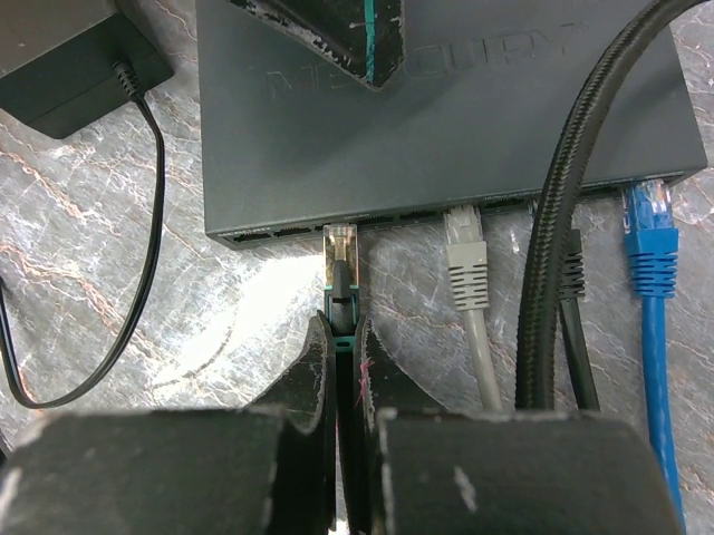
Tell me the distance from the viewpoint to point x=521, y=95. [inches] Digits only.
5.5
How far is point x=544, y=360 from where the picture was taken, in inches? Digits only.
3.3
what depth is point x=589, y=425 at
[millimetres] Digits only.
34
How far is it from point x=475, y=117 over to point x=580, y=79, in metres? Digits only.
0.036
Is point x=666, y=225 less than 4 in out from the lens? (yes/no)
no
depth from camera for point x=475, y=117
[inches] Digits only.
5.5
